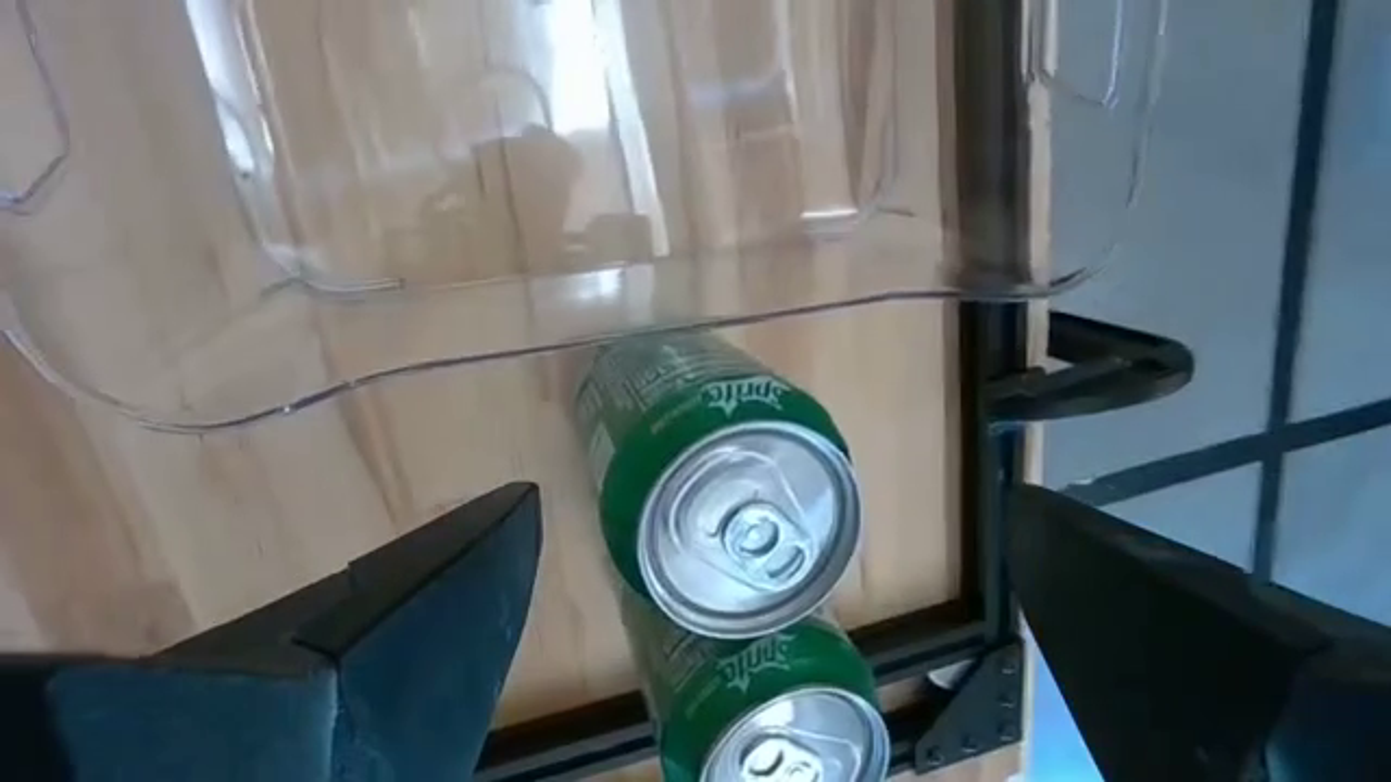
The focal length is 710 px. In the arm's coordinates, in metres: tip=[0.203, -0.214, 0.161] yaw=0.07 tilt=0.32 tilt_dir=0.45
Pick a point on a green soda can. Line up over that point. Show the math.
Green soda can: at (727, 485)
Spot straight below the gripper: (697, 436)
Gap right in the picture ≈ 0.006 m
Gap up in the picture ≈ -0.010 m
Picture right, in the arm's axes = (cos(yaw), sin(yaw)) = (cos(0.07), sin(0.07)) = (0.998, 0.070)
Picture up, in the arm's axes = (-sin(yaw), cos(yaw)) = (-0.070, 0.998)
Move = gap right · picture right + gap up · picture up = 0.006 · (0.998, 0.070) + (-0.010) · (-0.070, 0.998) = (0.007, -0.010) m
Target = tip + move = (0.203, -0.214) + (0.007, -0.010) = (0.210, -0.224) m
Distance to move = √(0.007² + (-0.010)²) = 0.012 m
Lined up before moving (within 0.02 m)? 0.012 < 0.02, so yes
